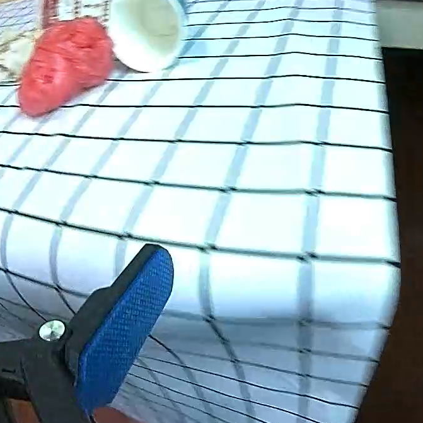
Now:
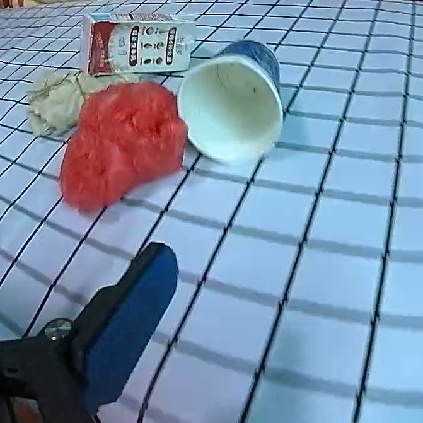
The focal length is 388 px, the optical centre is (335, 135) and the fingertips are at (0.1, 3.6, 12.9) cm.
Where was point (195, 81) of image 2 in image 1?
[122, 10]
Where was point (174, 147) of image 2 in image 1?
[104, 56]
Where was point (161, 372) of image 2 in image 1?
[82, 196]
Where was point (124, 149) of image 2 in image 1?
[67, 59]
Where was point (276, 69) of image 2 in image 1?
[187, 10]
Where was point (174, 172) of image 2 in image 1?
[103, 82]
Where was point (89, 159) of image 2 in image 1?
[41, 70]
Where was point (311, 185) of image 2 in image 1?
[205, 75]
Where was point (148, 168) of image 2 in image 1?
[84, 74]
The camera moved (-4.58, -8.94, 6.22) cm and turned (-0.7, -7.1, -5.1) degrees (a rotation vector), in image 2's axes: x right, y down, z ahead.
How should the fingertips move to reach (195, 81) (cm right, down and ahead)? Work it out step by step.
Same point in image 1: (122, 10)
Lens distortion: too large to triangulate
Depth ≈ 23.0 cm
Right of the camera ≈ -8.8 cm
Down from the camera ≈ -3.4 cm
From the fingertips = (right, down, depth) - fingertips = (-8.8, -3.4, 23.0) - (0.1, 3.6, 12.9) = (-8.9, -7.0, 10.1) cm
Between the fingers? no
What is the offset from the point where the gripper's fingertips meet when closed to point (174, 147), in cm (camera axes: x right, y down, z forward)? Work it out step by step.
Same point in image 1: (104, 56)
Lens distortion: too large to triangulate
Depth ≈ 22.8 cm
Right of the camera ≈ -10.1 cm
Down from the camera ≈ 0.7 cm
From the fingertips = (right, down, depth) - fingertips = (-10.1, 0.7, 22.8) - (0.1, 3.6, 12.9) = (-10.2, -2.9, 9.9) cm
Between the fingers? no
